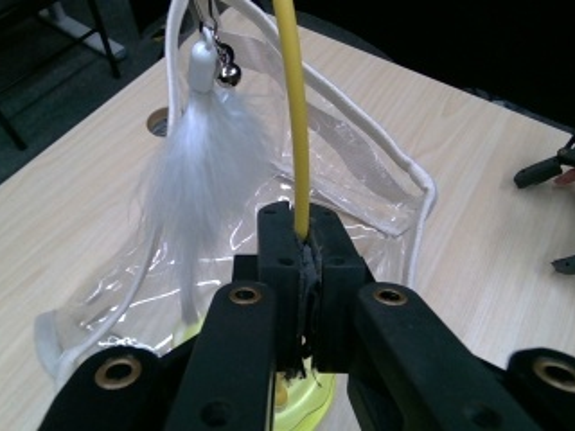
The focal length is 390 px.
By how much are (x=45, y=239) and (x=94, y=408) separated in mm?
376

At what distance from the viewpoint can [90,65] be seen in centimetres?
144.1

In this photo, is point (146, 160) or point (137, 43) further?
point (137, 43)

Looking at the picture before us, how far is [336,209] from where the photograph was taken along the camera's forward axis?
395mm

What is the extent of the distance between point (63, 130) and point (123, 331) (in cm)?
119.6

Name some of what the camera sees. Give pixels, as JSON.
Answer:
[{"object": "thin yellow wand", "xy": [293, 108]}]

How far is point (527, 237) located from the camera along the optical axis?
401 mm

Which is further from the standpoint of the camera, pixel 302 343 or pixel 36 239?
pixel 36 239

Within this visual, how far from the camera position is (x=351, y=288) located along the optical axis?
8.4cm

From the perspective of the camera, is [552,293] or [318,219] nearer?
[318,219]

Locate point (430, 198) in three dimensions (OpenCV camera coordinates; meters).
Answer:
(0.064, -0.008, 0.180)

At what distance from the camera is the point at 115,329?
321mm

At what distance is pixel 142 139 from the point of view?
43.9 cm

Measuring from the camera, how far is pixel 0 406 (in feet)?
0.93

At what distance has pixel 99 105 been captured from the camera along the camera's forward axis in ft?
4.39

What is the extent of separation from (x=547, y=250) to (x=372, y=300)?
1.305ft

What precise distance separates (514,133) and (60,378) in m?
0.53

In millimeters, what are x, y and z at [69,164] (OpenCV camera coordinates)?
(-240, -56, 412)
